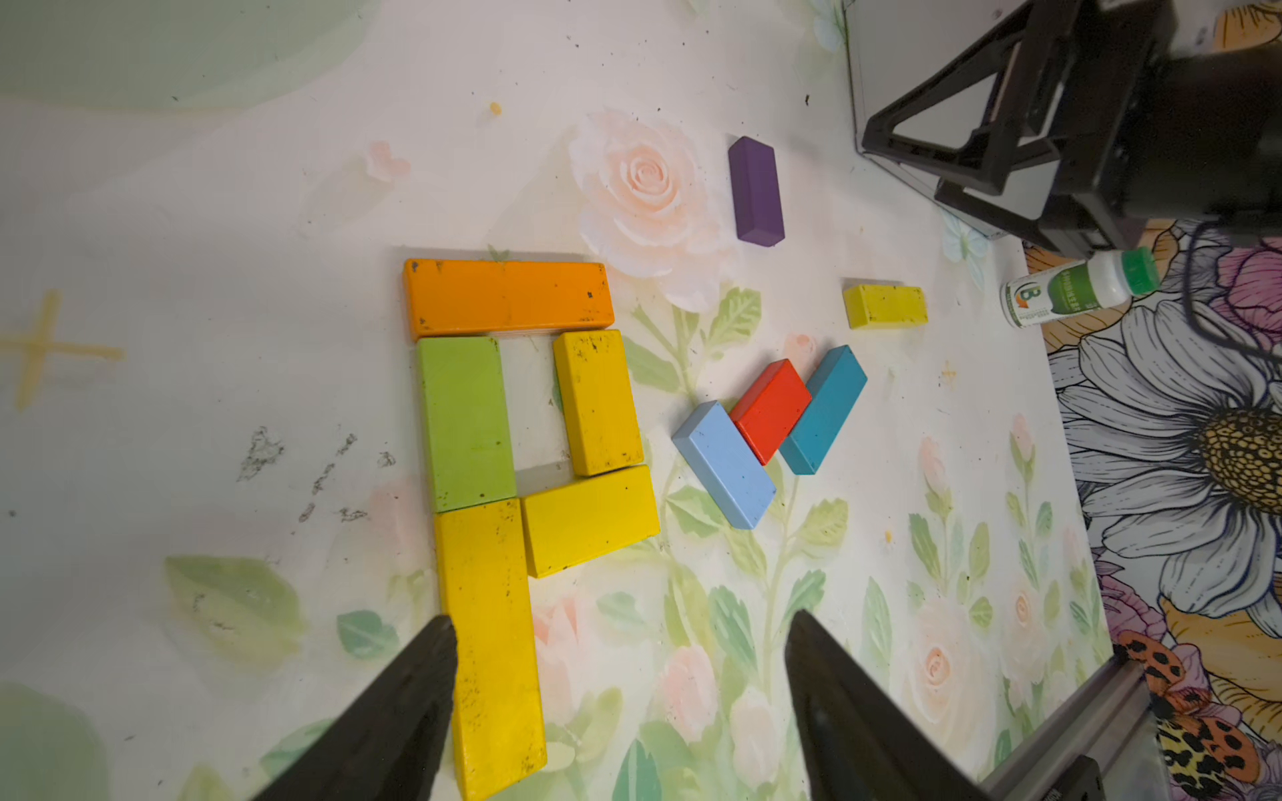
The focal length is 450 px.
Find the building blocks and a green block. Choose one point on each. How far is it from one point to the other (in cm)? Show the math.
Building blocks: at (509, 299), depth ≈ 18.7 cm
Green block: at (465, 422), depth ≈ 16.9 cm
Offset in the image plane ≈ 4.8 cm
Depth offset = 18.7 - 16.9 = 1.8 cm
Total distance = sqrt(offset in the image plane^2 + depth offset^2) = sqrt(4.8^2 + 1.8^2) = 5.1 cm
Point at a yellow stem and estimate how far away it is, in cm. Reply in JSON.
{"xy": [489, 645], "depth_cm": 16.0}
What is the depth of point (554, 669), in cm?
18.4
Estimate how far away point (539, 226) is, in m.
0.22
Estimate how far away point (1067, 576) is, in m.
0.46
